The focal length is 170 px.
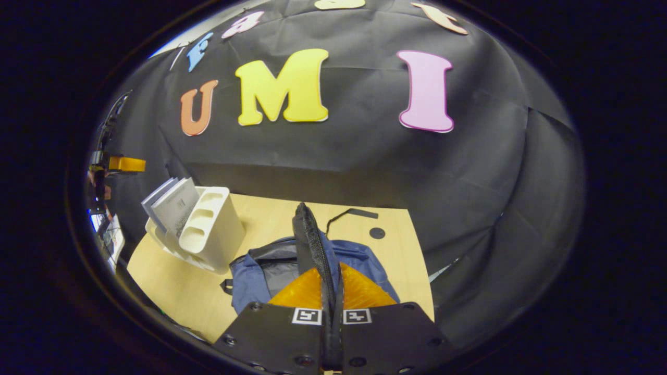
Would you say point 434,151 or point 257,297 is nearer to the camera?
point 257,297

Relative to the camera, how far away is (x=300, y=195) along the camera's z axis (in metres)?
0.71

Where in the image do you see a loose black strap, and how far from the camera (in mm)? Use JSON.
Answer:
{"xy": [355, 212], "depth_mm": 667}

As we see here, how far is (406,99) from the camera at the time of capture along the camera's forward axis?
0.36 meters

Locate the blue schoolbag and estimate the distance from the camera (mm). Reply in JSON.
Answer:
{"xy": [247, 273], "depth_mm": 381}

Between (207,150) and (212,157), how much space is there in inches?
2.17

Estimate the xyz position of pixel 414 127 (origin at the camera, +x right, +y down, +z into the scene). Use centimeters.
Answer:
(24.3, -25.1, 41.2)

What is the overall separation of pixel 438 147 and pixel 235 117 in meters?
0.75

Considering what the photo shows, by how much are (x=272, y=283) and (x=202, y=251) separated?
0.20 m

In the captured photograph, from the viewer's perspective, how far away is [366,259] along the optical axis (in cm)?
43.4

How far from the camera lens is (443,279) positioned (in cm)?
77.4

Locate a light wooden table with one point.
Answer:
(172,281)

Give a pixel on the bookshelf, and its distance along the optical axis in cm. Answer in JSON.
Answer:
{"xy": [211, 232], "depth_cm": 36.3}

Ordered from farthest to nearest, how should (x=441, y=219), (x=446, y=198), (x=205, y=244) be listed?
(x=441, y=219)
(x=446, y=198)
(x=205, y=244)

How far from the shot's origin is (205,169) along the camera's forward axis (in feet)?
2.28

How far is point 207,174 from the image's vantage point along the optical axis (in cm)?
71.8

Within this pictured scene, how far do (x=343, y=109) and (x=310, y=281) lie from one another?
1.682 ft

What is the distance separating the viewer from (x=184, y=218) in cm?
37.2

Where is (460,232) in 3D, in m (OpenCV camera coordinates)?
(0.577, 0.142, 0.590)

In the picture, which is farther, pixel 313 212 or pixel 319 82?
pixel 313 212

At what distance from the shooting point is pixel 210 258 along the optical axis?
0.34 meters
